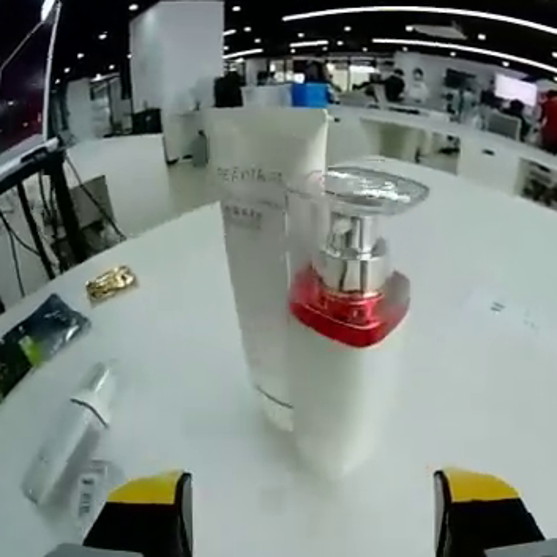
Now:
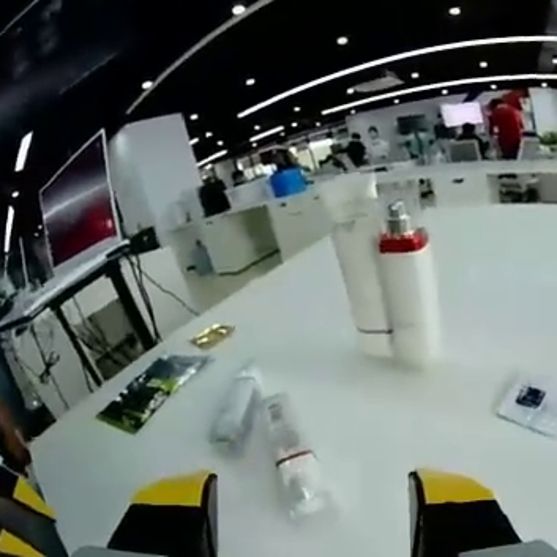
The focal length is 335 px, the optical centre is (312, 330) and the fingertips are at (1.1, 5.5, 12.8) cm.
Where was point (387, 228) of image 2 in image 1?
[321, 263]
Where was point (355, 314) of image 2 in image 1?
[254, 359]
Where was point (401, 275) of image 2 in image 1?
[322, 370]
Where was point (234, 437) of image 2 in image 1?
[44, 501]
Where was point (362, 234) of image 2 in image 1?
[270, 244]
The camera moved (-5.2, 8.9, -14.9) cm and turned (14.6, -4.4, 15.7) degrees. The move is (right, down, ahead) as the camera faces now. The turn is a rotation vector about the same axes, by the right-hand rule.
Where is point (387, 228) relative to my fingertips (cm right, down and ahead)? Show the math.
Match in image 1: (321, 263)
Lens distortion: small
Corrected for the turn = (321, 263) rotated by (-14.6, 4.4, -15.7) degrees = (340, 345)
Parallax in y = 345 - 228 = 117 px
Pixels from centre = 345 - 330 = 15 px
Depth = (focal length * move down - pixels from centre * move ahead) / parallax = (335 * 8.9 - 15 * (-14.9)) / 117 = (2981.5 - (-223.5)) / 117 = 3205 / 117 = 27.4 cm
Right of the camera: about 6.5 cm
Down from the camera: about -8.8 cm
Offset = (right, down, depth) - fingertips = (6.5, -8.8, 27.4) - (1.1, 5.5, 12.8) = (5.4, -14.3, 14.6) cm
Would closing now pinch that exact spot? no
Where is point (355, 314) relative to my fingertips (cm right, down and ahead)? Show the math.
Match in image 1: (254, 359)
Lens distortion: small
Corrected for the turn = (254, 359) rotated by (-14.6, 4.4, -15.7) degrees = (300, 459)
Parallax in y = 459 - 314 = 145 px
Pixels from centre = 459 - 330 = 129 px
Depth = (focal length * move down - pixels from centre * move ahead) / parallax = (335 * 8.9 - 129 * (-14.9)) / 145 = (2981.5 - (-1922.1)) / 145 = 4903.6 / 145 = 33.8 cm
Right of the camera = (x - centre x) * depth / focal length = (355 - 312) * 33.8 / 335 = 4.3 cm
Down from the camera = (y - centre y) * depth / focal length = (314 - 330) * 33.8 / 335 = -1.6 cm
Offset = (right, down, depth) - fingertips = (4.3, -1.6, 33.8) - (1.1, 5.5, 12.8) = (3.2, -7.1, 21.0) cm
Would closing now pinch that exact spot? no
